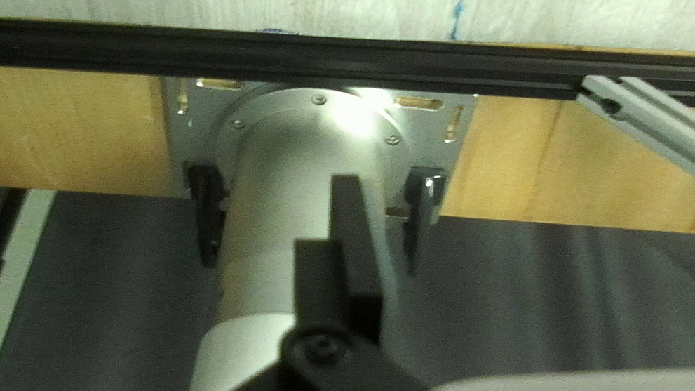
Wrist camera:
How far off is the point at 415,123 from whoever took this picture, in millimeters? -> It's roughly 476 millimeters from the lens.
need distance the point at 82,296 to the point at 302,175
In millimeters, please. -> They're about 407 millimeters apart.
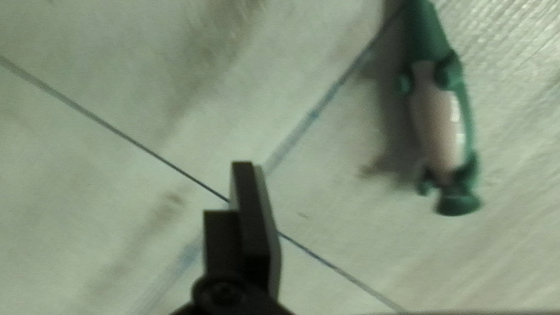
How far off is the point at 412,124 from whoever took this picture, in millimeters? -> It's roughly 284 millimeters from the lens.
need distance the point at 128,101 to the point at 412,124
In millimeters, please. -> They're about 133 millimeters apart.
